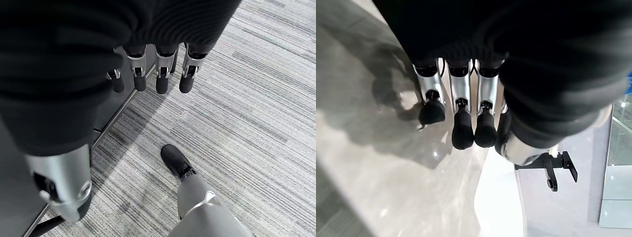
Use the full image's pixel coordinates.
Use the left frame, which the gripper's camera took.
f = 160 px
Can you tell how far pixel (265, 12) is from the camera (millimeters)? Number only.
696
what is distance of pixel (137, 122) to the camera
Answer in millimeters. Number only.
615
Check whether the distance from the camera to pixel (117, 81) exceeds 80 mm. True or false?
true
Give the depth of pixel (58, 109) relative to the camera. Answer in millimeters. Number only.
55
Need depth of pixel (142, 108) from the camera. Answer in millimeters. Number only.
629
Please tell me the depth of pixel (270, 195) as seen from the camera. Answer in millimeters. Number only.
508
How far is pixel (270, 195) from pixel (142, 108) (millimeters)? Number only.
531
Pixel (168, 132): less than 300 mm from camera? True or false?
false
